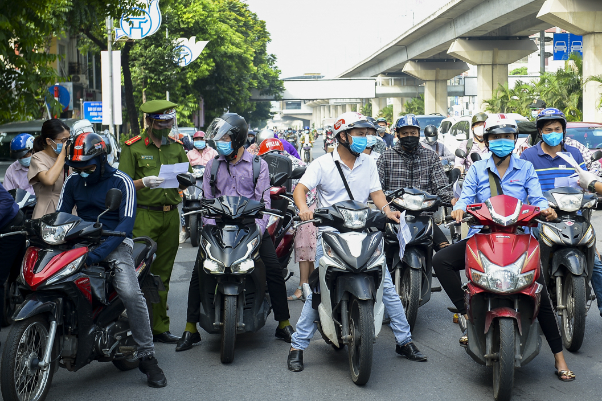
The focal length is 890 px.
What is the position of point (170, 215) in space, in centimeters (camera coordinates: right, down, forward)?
(-111, 13, 769)

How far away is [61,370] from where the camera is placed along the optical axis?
695 cm

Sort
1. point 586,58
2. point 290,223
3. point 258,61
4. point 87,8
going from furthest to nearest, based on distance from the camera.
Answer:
point 258,61 > point 586,58 > point 87,8 > point 290,223

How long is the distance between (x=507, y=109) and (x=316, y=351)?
41.8m

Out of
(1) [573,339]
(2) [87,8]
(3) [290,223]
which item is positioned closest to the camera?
(1) [573,339]

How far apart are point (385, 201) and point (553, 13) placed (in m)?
27.7

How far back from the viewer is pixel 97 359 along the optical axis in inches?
246

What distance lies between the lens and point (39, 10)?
1352 centimetres

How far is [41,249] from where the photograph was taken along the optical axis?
5852mm

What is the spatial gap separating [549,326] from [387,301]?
49.3 inches

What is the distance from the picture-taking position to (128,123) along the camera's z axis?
142 ft

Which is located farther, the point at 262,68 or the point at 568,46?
the point at 262,68

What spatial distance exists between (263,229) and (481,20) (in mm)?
37403

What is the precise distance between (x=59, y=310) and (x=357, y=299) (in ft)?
6.33

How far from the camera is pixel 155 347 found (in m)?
7.44

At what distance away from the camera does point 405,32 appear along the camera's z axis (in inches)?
2356

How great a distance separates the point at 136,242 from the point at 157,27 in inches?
597

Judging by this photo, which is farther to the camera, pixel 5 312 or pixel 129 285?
pixel 5 312

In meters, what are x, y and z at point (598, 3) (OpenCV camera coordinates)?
(11.18, -7.42, 32.39)

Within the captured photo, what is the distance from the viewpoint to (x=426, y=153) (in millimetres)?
8527

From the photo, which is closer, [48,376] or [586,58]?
[48,376]

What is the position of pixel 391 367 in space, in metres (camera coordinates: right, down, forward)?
(0.68, 1.25, 6.64)

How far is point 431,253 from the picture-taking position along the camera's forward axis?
8.16m
